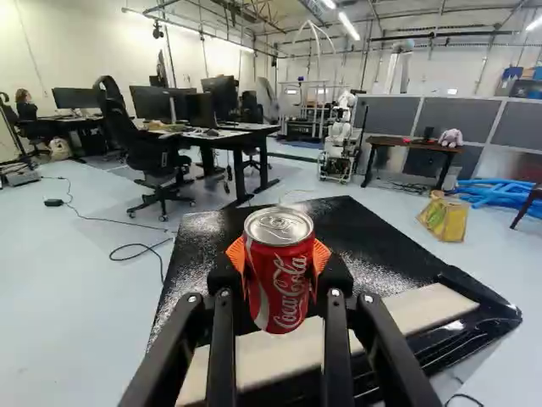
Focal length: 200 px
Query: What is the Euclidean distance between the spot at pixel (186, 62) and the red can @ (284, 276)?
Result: Approximately 6.81 meters.
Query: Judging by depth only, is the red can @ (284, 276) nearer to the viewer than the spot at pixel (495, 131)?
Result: Yes.
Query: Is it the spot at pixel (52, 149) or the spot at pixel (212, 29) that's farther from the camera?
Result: That's the spot at pixel (212, 29).
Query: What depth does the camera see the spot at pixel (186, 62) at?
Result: Close to 5.20 meters.
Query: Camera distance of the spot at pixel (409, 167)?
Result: I'd estimate 3.06 meters.
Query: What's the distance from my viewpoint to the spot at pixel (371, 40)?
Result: The camera is 5.34 meters from the spot at pixel (371, 40).
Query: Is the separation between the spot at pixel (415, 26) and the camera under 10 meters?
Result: Yes.
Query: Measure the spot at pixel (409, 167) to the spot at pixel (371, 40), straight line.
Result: About 4.56 meters apart.
